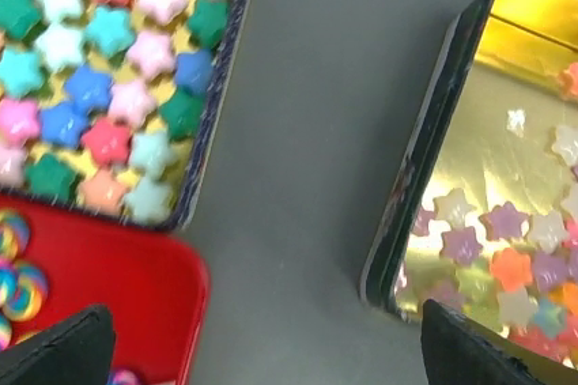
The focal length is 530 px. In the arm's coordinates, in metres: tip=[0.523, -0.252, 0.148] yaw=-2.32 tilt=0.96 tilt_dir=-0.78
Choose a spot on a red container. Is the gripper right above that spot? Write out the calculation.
Red container: pixel (147, 275)
Spot straight below the gripper: (255, 307)
Offset right in the picture ≈ -0.055 m
Offset up in the picture ≈ 0.016 m
Picture right, in the arm's axes = (cos(yaw), sin(yaw)) = (cos(-2.32), sin(-2.32)) = (-0.681, -0.732)
Picture up, in the arm's axes = (-sin(yaw), cos(yaw)) = (0.732, -0.681)
Move = offset right × picture right + offset up × picture up = -0.055 × (-0.681, -0.732) + 0.016 × (0.732, -0.681) = (0.049, 0.029) m
New position = tip + move = (0.523, -0.252) + (0.049, 0.029) = (0.572, -0.223) m
Distance to move = √(0.049² + 0.029²) = 0.057 m
Lined up (within 0.02 m)? 0.057 ≥ 0.02, so no
